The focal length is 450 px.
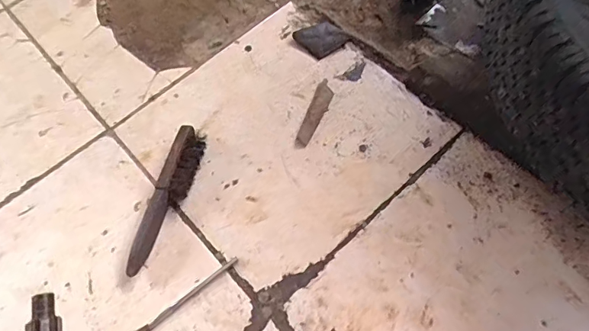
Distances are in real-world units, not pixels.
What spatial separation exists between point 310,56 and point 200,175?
0.281 meters

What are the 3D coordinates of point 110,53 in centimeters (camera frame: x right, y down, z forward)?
(-33.2, -20.2, 82.0)

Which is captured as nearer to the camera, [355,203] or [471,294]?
[471,294]

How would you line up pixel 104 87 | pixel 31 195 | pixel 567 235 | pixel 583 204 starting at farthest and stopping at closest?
1. pixel 104 87
2. pixel 31 195
3. pixel 567 235
4. pixel 583 204

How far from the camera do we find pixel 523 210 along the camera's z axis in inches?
24.70

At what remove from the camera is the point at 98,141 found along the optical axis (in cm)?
73.7

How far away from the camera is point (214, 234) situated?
0.648 meters

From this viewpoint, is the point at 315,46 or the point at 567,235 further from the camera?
the point at 315,46

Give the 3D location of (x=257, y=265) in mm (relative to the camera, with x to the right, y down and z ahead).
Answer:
(-51, 136, 623)

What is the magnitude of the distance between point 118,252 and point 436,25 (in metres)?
0.622

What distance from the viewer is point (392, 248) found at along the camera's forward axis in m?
0.621

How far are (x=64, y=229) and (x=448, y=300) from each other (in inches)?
21.69

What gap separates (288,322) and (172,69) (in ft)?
1.542

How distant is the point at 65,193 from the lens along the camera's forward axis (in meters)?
0.701

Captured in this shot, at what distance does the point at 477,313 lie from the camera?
0.570m

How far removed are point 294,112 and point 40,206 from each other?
1.366 feet

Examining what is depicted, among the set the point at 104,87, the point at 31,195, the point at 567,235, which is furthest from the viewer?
the point at 104,87

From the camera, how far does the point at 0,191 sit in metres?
0.706

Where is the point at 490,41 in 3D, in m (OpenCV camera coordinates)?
(0.271, -0.172, 0.629)

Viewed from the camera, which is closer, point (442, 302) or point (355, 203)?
point (442, 302)

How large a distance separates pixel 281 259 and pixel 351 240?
0.099 m

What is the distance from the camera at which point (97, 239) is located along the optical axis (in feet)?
2.165

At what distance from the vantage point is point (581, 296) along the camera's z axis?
568 millimetres
